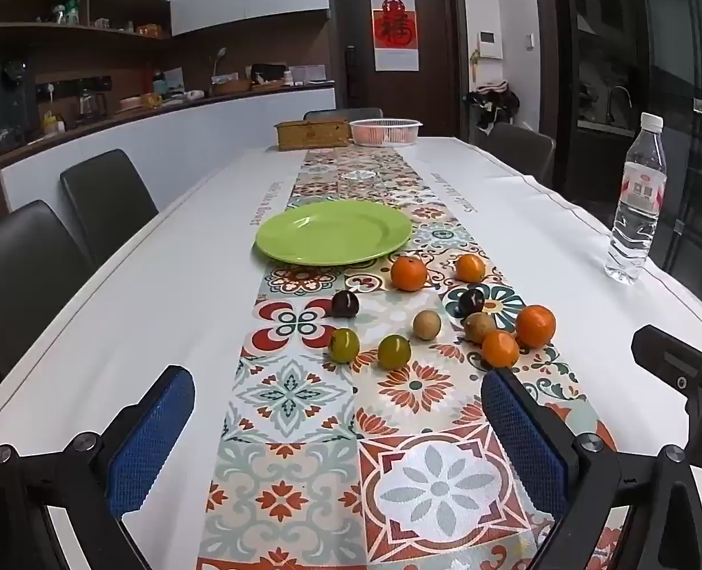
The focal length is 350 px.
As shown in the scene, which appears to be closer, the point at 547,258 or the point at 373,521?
the point at 373,521

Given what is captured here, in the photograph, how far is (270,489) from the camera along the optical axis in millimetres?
192

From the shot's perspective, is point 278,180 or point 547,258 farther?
point 278,180

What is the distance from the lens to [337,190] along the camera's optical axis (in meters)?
0.71

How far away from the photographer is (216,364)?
292 millimetres

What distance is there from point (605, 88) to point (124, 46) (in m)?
3.57

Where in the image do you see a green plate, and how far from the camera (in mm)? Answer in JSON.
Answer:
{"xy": [333, 232], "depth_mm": 512}

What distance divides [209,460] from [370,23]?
8.928ft

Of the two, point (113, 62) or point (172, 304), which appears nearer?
point (172, 304)

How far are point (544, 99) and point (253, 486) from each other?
2245mm

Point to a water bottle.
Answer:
[637,202]

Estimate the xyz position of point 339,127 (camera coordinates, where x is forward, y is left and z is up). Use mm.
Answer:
(1131, 39, 549)

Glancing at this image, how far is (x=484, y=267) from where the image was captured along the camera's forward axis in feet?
1.24

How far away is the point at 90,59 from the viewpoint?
46.64 inches

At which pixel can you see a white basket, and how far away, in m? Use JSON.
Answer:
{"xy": [386, 131], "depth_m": 1.124}

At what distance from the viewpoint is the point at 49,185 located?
2.393ft

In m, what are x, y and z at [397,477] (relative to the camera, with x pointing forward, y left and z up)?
(0.199, -0.031, -0.124)

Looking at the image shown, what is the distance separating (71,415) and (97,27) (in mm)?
1827

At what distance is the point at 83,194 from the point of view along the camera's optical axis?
0.84m

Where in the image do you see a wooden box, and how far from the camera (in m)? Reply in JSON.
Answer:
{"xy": [312, 133], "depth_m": 1.137}

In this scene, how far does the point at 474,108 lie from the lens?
7.103 feet
